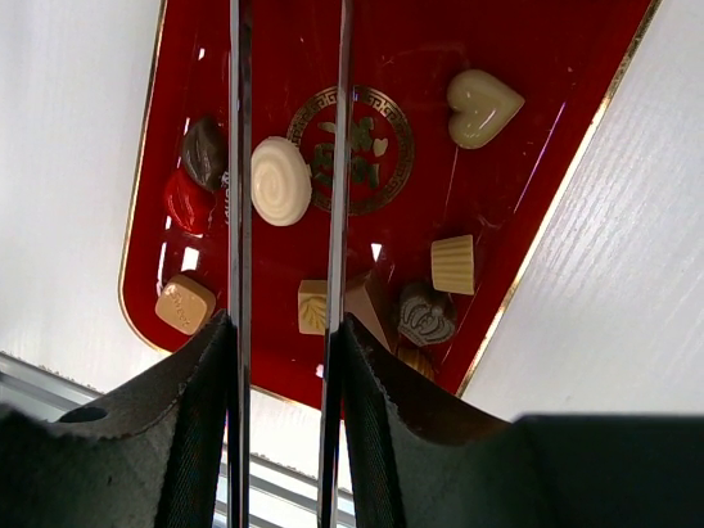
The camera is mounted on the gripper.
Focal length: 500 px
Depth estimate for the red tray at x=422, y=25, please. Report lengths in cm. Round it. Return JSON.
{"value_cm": 19}
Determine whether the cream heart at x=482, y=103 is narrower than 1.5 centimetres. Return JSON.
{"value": false}
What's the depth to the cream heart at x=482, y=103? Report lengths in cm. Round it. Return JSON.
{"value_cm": 19}
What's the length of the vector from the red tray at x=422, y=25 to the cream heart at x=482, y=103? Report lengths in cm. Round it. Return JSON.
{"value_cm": 4}
